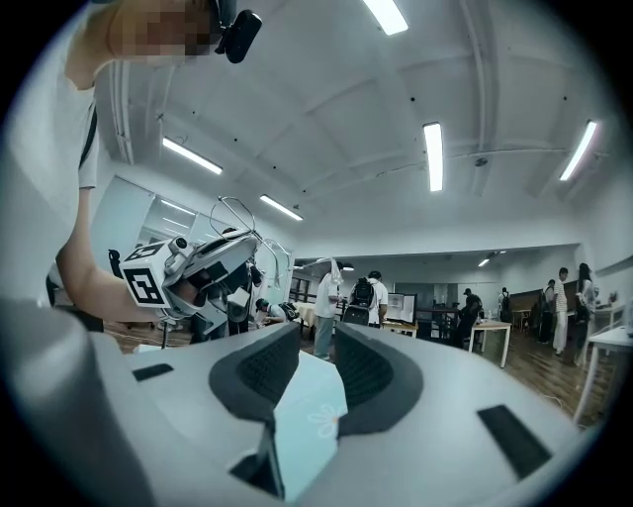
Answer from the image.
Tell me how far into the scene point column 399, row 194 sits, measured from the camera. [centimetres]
325.3 centimetres
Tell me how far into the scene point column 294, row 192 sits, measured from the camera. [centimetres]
394.8 centimetres
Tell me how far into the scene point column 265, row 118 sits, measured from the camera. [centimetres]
198.3 centimetres
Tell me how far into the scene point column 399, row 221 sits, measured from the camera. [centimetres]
320.3 centimetres
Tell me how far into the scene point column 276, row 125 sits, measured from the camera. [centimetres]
211.3 centimetres
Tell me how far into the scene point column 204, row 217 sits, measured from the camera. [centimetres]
322.9 centimetres
